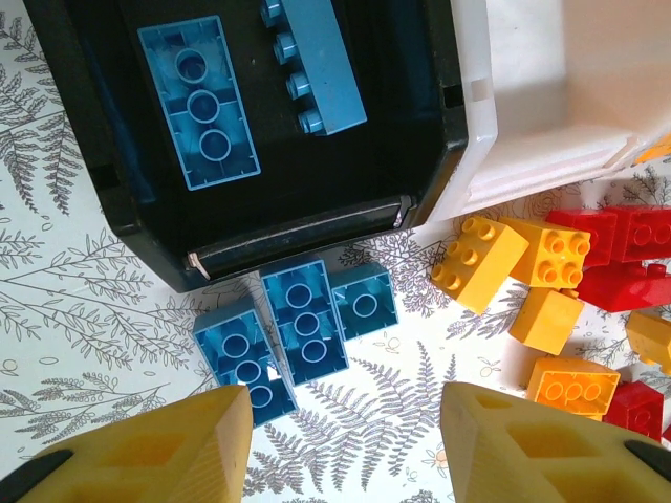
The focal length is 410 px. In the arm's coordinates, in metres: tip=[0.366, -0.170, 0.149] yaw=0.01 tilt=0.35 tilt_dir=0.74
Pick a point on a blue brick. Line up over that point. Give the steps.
Blue brick: at (187, 55)
Going straight down, the gripper lands at: (284, 275)
Offset right in the image ≈ -0.036 m
Offset up in the image ≈ 0.096 m
Image right, in the arm's axes = (cos(yaw), sin(yaw)) = (cos(0.01), sin(0.01)) = (1.000, 0.010)
Image up, in the arm's axes = (-sin(yaw), cos(yaw)) = (-0.010, 1.000)
Move = offset right × image right + offset up × image up = -0.036 × (1.000, 0.010) + 0.096 × (-0.010, 1.000) = (-0.037, 0.096) m
Target = tip + move = (0.366, -0.170) + (-0.037, 0.096) = (0.329, -0.074) m
Length of the move = √((-0.037)² + 0.096²) = 0.103 m
Lined up already (within 0.02 m)? 0.103 ≥ 0.02, so no
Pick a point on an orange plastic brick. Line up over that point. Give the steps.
Orange plastic brick: at (553, 259)
Going straight down, the gripper lands at: (284, 275)
Offset right in the image ≈ 0.139 m
Offset up in the image ≈ 0.002 m
Image right, in the arm's axes = (cos(yaw), sin(yaw)) = (cos(0.01), sin(0.01)) = (1.000, 0.010)
Image up, in the arm's axes = (-sin(yaw), cos(yaw)) = (-0.010, 1.000)
Move = offset right × image right + offset up × image up = 0.139 × (1.000, 0.010) + 0.002 × (-0.010, 1.000) = (0.139, 0.003) m
Target = tip + move = (0.366, -0.170) + (0.139, 0.003) = (0.505, -0.167) m
Length of the move = √(0.139² + 0.003²) = 0.139 m
Lined up already (within 0.02 m)? 0.139 ≥ 0.02, so no
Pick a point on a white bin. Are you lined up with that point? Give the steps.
White bin: at (579, 88)
Going straight down, the gripper lands at: (284, 275)
Offset right in the image ≈ 0.168 m
Offset up in the image ≈ 0.091 m
Image right, in the arm's axes = (cos(yaw), sin(yaw)) = (cos(0.01), sin(0.01)) = (1.000, 0.010)
Image up, in the arm's axes = (-sin(yaw), cos(yaw)) = (-0.010, 1.000)
Move = offset right × image right + offset up × image up = 0.168 × (1.000, 0.010) + 0.091 × (-0.010, 1.000) = (0.167, 0.093) m
Target = tip + move = (0.366, -0.170) + (0.167, 0.093) = (0.533, -0.077) m
Length of the move = √(0.167² + 0.093²) = 0.191 m
Lined up (within 0.02 m)? 0.191 ≥ 0.02, so no
